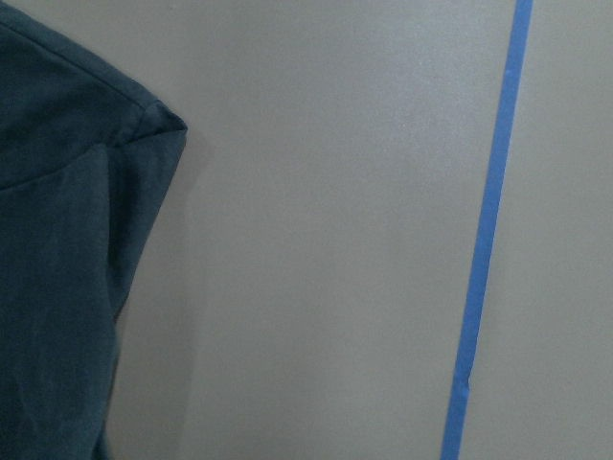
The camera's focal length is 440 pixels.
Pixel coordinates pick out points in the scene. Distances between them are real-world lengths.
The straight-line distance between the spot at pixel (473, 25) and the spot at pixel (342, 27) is 82 mm.
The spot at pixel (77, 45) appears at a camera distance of 276 mm.
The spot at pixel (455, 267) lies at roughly 260 mm from the camera.
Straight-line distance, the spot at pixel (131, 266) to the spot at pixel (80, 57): 135 mm.
